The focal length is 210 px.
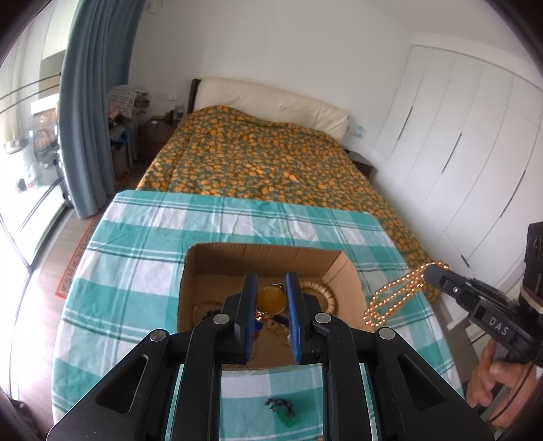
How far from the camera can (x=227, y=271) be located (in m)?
0.385

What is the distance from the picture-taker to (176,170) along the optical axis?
3.755 ft

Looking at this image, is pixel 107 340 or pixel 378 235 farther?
pixel 378 235

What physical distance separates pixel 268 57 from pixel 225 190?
158.8cm

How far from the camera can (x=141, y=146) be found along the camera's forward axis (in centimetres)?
179.2

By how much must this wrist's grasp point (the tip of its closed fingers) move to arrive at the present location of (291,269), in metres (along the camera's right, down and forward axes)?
(0.044, 0.056, 0.283)

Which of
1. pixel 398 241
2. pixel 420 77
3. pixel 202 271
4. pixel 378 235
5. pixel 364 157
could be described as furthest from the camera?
pixel 364 157

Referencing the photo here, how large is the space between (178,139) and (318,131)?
54.63 inches

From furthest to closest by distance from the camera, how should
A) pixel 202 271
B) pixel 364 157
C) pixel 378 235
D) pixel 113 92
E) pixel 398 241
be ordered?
pixel 364 157
pixel 113 92
pixel 398 241
pixel 378 235
pixel 202 271

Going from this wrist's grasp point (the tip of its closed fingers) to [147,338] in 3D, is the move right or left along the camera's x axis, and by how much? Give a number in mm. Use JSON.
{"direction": "left", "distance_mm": 47}

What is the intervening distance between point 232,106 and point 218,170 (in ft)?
3.069

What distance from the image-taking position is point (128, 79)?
1454 mm

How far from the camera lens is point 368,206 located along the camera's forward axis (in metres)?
1.383

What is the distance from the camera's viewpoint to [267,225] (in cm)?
54.2

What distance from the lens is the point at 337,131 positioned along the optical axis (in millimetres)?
2105

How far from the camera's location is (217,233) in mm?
477

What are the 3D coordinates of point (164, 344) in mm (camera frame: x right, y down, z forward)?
(-39, 44, 61)

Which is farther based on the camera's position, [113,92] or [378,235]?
[113,92]

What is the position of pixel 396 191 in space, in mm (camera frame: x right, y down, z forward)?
(1479, -386, 2107)

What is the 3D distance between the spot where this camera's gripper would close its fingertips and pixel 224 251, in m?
0.228

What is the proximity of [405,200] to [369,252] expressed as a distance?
188.6 centimetres

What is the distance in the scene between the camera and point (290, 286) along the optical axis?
0.339 feet

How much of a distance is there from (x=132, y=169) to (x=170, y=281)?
2.046m

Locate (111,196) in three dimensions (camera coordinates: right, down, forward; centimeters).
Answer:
(-138.0, -25.0, 144.1)

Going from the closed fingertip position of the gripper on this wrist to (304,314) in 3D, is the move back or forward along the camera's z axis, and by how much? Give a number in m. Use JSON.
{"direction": "back", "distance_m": 0.050}

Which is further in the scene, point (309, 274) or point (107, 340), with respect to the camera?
point (309, 274)

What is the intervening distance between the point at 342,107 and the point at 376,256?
2169mm
